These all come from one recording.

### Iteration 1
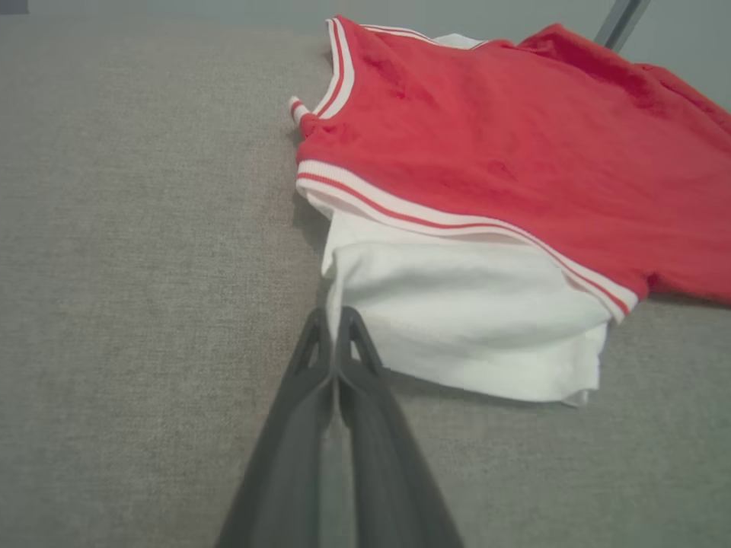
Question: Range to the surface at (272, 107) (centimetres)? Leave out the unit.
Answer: 22.3

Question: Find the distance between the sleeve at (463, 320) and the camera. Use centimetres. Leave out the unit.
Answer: 13.4

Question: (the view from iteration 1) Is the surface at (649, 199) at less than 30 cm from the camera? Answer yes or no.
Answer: Yes


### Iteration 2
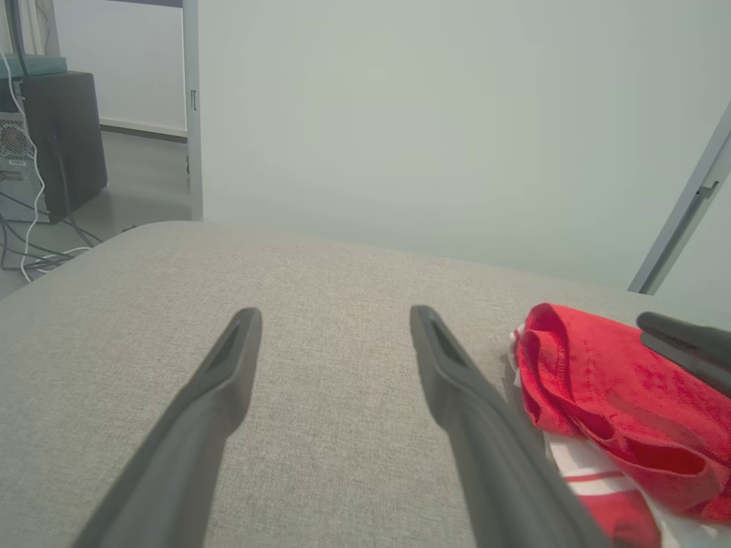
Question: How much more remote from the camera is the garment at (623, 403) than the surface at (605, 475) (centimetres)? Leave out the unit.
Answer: 3.4

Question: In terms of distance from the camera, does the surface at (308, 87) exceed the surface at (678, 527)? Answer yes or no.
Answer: Yes

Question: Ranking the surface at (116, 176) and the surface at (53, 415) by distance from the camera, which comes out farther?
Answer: surface at (116, 176)

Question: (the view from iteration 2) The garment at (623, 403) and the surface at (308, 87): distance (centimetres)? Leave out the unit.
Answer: 67.6

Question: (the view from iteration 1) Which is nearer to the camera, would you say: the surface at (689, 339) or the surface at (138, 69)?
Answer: surface at (689, 339)

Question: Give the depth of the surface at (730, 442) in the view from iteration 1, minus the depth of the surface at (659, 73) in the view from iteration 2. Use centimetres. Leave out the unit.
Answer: -50.9

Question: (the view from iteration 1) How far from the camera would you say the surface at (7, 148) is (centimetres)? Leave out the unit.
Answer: 16.4

